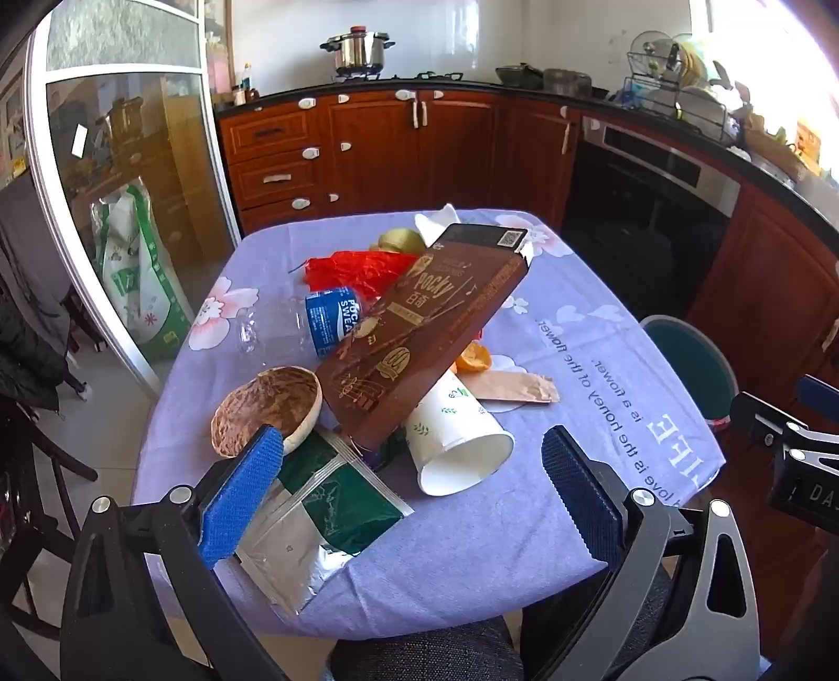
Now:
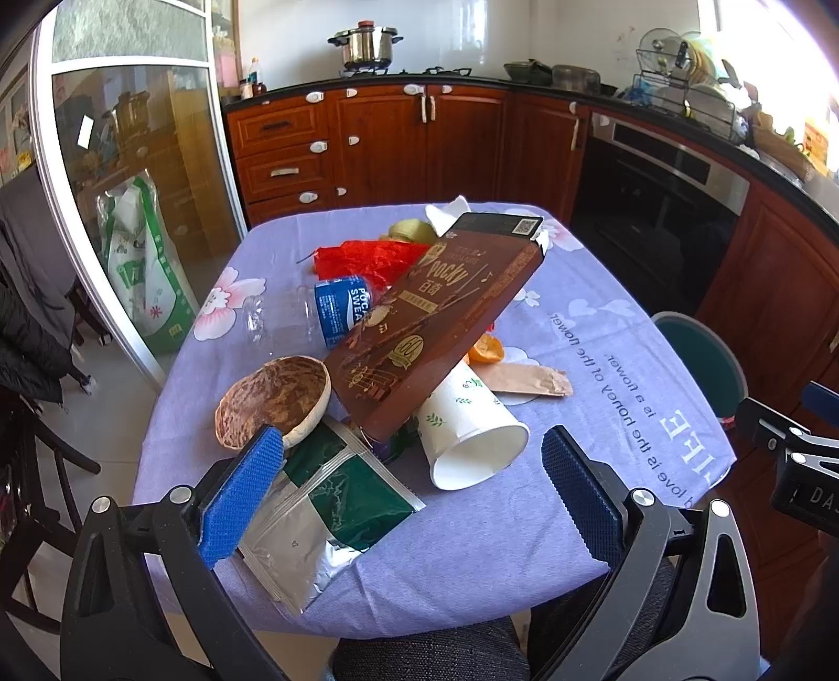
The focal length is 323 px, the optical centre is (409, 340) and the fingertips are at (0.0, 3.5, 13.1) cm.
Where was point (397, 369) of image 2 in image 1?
[384, 380]
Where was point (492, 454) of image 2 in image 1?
[479, 461]
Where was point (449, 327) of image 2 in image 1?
[435, 339]
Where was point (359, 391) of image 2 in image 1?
[349, 401]
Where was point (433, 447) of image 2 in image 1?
[420, 455]
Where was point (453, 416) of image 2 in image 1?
[439, 426]
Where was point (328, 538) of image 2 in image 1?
[321, 543]
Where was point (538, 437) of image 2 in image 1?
[528, 441]
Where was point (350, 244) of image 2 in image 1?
[340, 254]
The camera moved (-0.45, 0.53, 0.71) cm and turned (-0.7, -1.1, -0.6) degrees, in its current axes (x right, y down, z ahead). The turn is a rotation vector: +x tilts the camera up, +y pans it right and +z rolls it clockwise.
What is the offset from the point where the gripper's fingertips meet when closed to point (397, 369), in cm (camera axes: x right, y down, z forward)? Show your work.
Match in image 1: (384, 380)
Lens distortion: small
With the camera's turn undone = (384, 380) rotated by (0.7, 1.1, 0.6) degrees = (390, 376)
Shift in x = 390 − 397 = -7 px, too small to triangulate
Depth by eye ≈ 20.2 cm
Right of the camera = (x − centre x) × depth ÷ focal length = (397 − 409) × 20.2 ÷ 323 = -0.8 cm
Down from the camera = (y − centre y) × depth ÷ focal length = (369 − 340) × 20.2 ÷ 323 = 1.8 cm
From the fingertips = (right, down, depth) − fingertips = (-0.8, 1.8, 20.2) − (0.0, 3.5, 13.1) = (-0.8, -1.7, 7.1) cm
Between the fingers? no
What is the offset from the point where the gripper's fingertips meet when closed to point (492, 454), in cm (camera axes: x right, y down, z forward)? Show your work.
Match in image 1: (479, 461)
Lens distortion: small
With the camera's turn undone = (479, 461) rotated by (0.7, 1.1, 0.6) degrees = (484, 458)
Shift in x = 484 − 492 = -8 px, too small to triangulate
Depth by eye ≈ 21.2 cm
Right of the camera ≈ 5.8 cm
Down from the camera ≈ 8.1 cm
From the fingertips = (right, down, depth) − fingertips = (5.8, 8.1, 21.2) − (0.0, 3.5, 13.1) = (5.8, 4.6, 8.1) cm
Between the fingers? no
